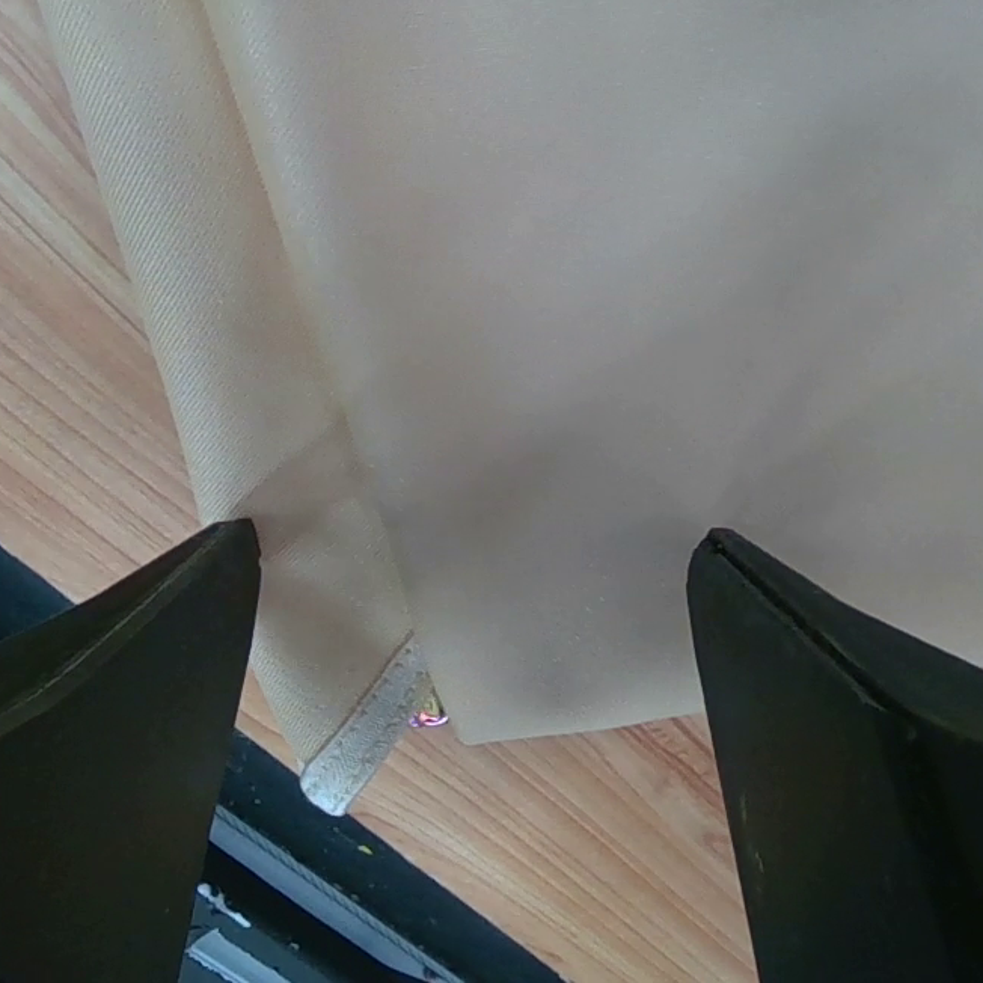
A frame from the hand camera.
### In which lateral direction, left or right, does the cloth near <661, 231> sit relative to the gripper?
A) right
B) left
A

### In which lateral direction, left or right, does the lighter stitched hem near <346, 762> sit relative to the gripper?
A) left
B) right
A

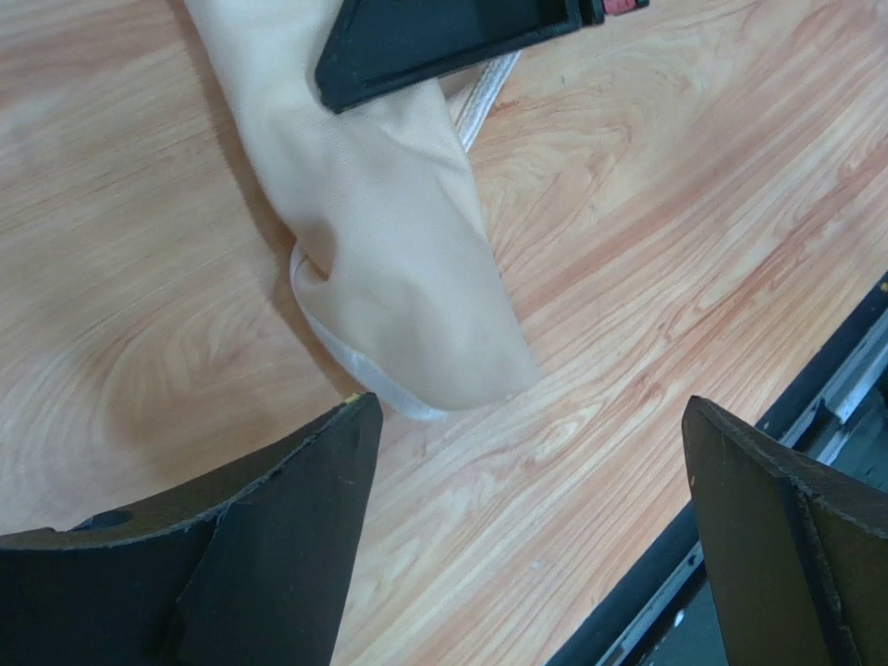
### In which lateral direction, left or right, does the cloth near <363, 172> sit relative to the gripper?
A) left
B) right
A

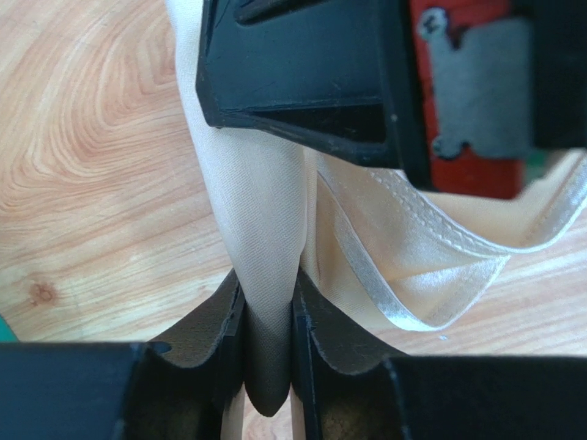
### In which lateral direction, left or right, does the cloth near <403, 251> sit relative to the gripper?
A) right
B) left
A

